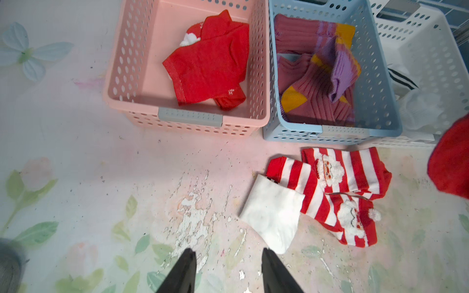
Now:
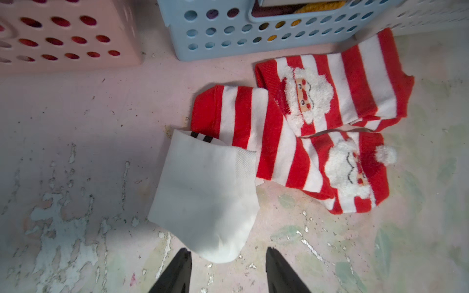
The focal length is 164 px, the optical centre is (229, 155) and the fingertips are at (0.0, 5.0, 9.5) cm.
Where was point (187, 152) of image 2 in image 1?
[266, 187]
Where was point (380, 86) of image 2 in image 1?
[370, 174]
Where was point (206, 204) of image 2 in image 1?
[273, 217]
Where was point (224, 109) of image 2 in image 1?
[284, 169]
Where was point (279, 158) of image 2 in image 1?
[312, 201]
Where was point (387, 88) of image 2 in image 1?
[374, 176]
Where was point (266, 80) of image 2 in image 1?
[307, 158]
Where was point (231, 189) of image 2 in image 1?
[288, 212]
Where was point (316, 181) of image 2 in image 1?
[333, 219]
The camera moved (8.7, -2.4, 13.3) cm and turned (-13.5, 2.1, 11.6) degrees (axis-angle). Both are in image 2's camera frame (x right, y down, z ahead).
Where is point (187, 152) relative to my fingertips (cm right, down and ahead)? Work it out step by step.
Match in image 1: (266, 187)
Lens distortion: small
Corrected for the turn = (266, 187) rotated by (13.5, -2.1, -11.6) degrees = (261, 141)
Parallax in x = 261 - 187 = 74 px
Pixels from centre = 261 - 229 = 32 px
Depth = (focal length × move right - pixels from centre × move ahead) / parallax = (164 × 8.7 - 32 × 13.3) / 74 = (1426.8 - 425.6) / 74 = 1001.2 / 74 = 13.5 cm
Right of the camera = (x - centre x) × depth / focal length = (187 - 229) × 13.5 / 164 = -3.5 cm
Down from the camera = (y - centre y) × depth / focal length = (152 - 155) × 13.5 / 164 = -0.2 cm
From the fingertips = (right, down, depth) - fingertips = (-3.5, -0.2, 13.5) - (0.0, 5.0, 9.5) = (-3.5, -5.2, 4.0) cm
If I closed now, would that point be between the fingertips? no
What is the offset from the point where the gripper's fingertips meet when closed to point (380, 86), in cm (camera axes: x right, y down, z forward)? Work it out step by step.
Match in image 1: (370, 174)
Lens distortion: small, but non-square pixels can throw off triangulation
Depth by eye ≈ 15.9 cm
Right of the camera ≈ 14.7 cm
Down from the camera ≈ -6.4 cm
From the fingertips = (right, down, depth) - fingertips = (14.7, -6.4, 15.9) - (0.0, 5.0, 9.5) = (14.7, -11.4, 6.4) cm
If I closed now, would that point be between the fingertips? no
